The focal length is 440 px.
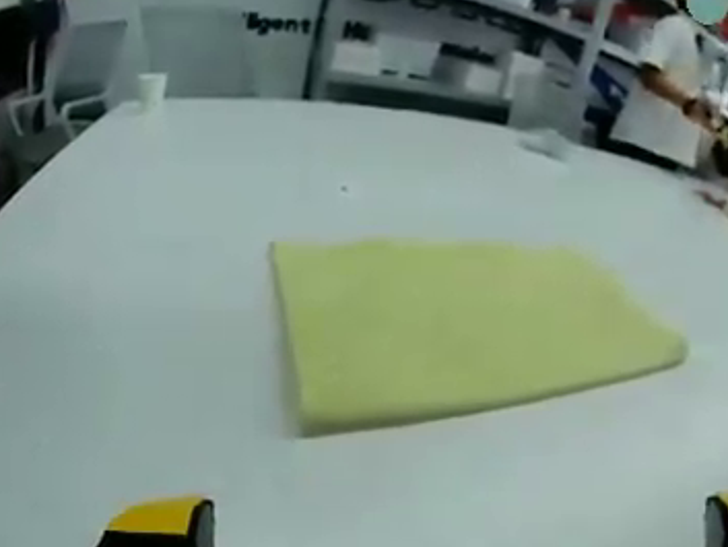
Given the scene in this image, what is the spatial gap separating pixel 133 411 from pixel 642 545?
322 mm

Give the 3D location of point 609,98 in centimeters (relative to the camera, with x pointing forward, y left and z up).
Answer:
(297.8, -191.3, 149.6)

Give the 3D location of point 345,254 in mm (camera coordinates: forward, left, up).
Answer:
(415, 18, 17)

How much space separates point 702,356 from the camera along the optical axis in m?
0.357

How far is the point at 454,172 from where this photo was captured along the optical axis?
28.14 inches

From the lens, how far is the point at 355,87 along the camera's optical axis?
2.404 metres

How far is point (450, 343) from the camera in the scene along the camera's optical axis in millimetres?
325

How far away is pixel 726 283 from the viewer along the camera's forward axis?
0.544 metres

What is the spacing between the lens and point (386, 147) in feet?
2.550

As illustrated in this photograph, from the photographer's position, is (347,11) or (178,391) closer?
(178,391)

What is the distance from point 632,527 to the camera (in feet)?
0.642

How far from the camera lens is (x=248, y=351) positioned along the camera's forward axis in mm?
298

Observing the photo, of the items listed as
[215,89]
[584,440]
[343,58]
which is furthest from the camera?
[343,58]

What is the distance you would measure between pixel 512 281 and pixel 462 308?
0.269 ft

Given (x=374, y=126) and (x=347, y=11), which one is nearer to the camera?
(x=374, y=126)

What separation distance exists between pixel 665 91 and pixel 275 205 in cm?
156.8

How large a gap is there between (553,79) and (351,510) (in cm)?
261.9

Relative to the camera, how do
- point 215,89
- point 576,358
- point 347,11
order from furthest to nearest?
point 347,11 → point 215,89 → point 576,358

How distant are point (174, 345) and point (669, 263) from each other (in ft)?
2.183

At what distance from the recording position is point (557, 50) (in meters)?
2.669

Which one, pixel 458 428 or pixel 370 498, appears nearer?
pixel 370 498

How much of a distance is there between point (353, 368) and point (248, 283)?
13.1 centimetres

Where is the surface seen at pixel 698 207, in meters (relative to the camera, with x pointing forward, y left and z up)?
(0.981, -0.937, 0.214)
